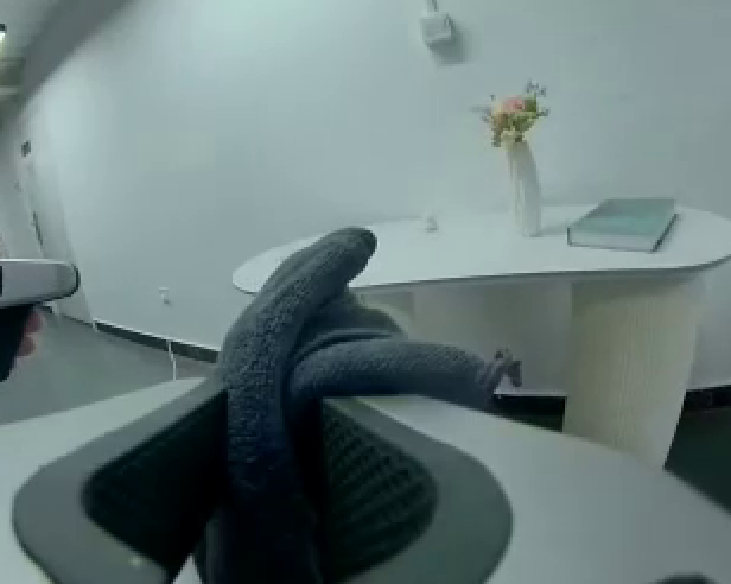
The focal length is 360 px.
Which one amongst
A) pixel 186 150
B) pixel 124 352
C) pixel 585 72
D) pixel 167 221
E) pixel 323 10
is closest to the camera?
pixel 585 72

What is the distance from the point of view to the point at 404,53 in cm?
101.5

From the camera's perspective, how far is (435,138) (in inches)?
43.38

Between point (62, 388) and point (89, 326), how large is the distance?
1107 mm

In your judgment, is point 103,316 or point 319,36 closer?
point 319,36

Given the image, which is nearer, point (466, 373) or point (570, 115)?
point (466, 373)

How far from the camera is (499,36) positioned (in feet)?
2.986

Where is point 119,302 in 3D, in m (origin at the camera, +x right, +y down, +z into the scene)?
(-1.752, 0.152, 2.256)

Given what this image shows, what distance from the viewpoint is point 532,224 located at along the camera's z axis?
810 mm

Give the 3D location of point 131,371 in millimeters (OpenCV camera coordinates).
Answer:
(-1395, 560, 1954)

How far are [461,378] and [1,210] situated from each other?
5.408 meters

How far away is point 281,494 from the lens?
0.098 meters

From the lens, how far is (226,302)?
5.738 ft

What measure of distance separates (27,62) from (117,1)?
1652 mm

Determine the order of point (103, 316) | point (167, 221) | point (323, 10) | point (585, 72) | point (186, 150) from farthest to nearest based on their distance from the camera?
1. point (103, 316)
2. point (167, 221)
3. point (186, 150)
4. point (323, 10)
5. point (585, 72)

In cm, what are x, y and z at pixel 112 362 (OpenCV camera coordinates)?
(-162.9, 55.0, 205.6)

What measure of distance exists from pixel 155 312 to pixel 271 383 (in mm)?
2368

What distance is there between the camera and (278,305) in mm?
103

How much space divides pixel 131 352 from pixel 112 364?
0.549 feet

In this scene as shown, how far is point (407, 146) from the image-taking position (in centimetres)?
114.2

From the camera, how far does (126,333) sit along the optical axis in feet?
7.657

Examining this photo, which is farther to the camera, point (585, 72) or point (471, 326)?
point (471, 326)

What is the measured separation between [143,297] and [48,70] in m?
2.007
